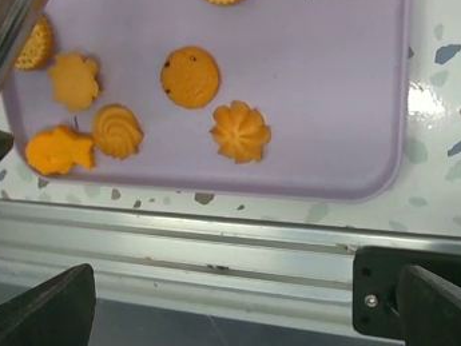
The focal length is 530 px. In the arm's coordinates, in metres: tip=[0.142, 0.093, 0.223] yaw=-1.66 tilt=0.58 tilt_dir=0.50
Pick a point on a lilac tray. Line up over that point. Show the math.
Lilac tray: pixel (312, 47)
Where the gripper would land: (364, 119)
Error right in the picture ≈ -0.036 m
Error up in the picture ≈ 0.043 m
Picture right, in the arm's axes = (cos(yaw), sin(yaw)) = (cos(-1.66), sin(-1.66)) = (-0.089, -0.996)
Picture up, in the arm's axes = (-sin(yaw), cos(yaw)) = (0.996, -0.089)
Move = error right × picture right + error up × picture up = -0.036 × (-0.089, -0.996) + 0.043 × (0.996, -0.089) = (0.046, 0.032) m
Goal = tip + move = (0.142, 0.093) + (0.046, 0.032) = (0.188, 0.125) m
Distance to move = √(0.046² + 0.032²) = 0.056 m
Lined up before moving (within 0.02 m)? 0.056 ≥ 0.02, so no
